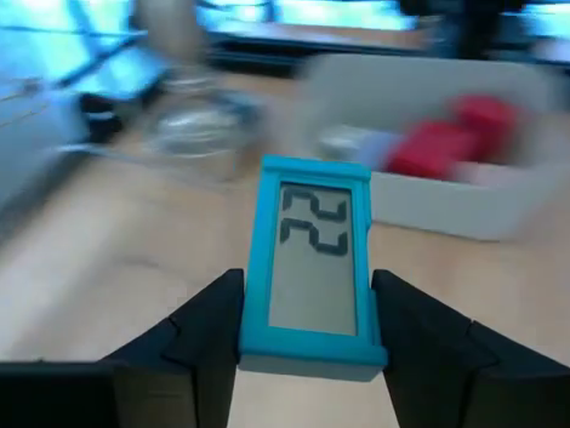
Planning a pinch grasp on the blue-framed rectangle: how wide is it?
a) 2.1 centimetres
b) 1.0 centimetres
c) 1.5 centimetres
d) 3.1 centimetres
d)
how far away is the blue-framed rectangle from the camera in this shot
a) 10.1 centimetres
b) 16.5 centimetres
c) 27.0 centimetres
a)
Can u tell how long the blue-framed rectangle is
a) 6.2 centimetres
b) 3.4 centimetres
a)
